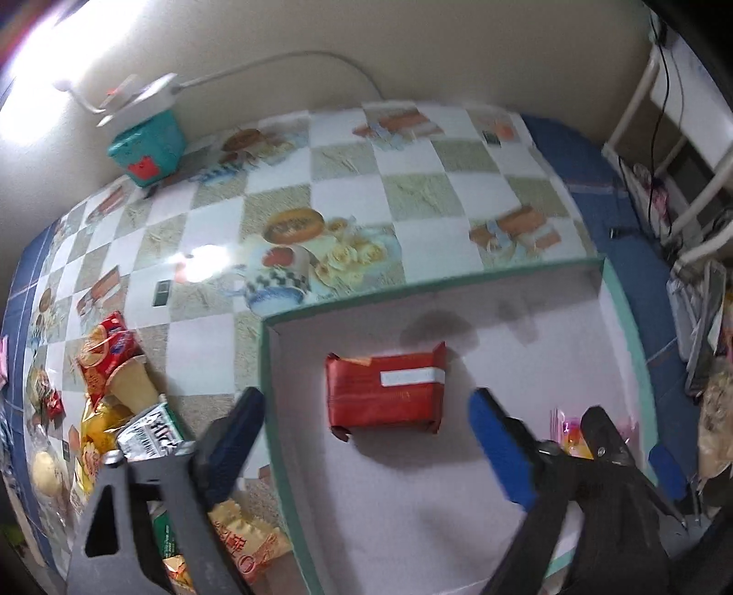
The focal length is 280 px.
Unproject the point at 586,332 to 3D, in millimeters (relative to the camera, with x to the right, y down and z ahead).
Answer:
(191, 16, 189)

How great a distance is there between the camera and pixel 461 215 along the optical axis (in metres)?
0.227

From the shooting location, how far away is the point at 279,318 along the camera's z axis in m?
0.169

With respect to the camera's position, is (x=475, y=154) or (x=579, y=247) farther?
(x=475, y=154)

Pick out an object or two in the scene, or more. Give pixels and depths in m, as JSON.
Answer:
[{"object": "shared white box", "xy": [458, 481], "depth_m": 0.155}, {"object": "red packet", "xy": [385, 389], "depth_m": 0.151}]

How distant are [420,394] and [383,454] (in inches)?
2.00

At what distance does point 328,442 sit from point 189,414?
0.356 feet

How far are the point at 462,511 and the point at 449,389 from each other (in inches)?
3.48

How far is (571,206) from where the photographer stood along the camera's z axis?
9.26 inches

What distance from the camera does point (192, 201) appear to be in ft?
0.800

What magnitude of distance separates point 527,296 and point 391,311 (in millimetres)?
113

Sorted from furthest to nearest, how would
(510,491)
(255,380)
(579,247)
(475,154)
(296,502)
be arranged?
1. (475,154)
2. (579,247)
3. (255,380)
4. (296,502)
5. (510,491)

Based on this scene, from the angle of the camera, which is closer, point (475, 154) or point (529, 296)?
point (529, 296)

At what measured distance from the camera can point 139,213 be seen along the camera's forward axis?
24.6 centimetres

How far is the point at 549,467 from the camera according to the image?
0.204ft

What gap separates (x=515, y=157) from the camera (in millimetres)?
259

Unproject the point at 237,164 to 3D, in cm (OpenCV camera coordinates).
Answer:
(-14.4, -16.9, 26.1)

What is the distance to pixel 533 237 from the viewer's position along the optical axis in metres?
0.220
